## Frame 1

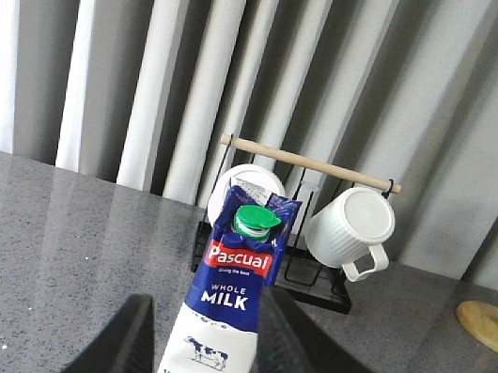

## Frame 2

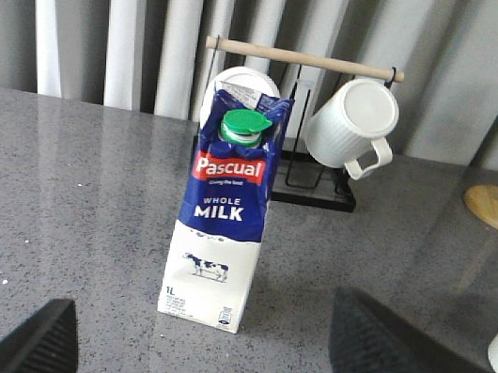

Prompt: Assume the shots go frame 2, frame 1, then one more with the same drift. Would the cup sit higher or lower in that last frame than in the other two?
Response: Lower.

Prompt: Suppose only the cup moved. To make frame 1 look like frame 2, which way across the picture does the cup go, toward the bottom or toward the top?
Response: Toward the top.

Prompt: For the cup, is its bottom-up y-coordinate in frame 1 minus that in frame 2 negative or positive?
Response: Negative.

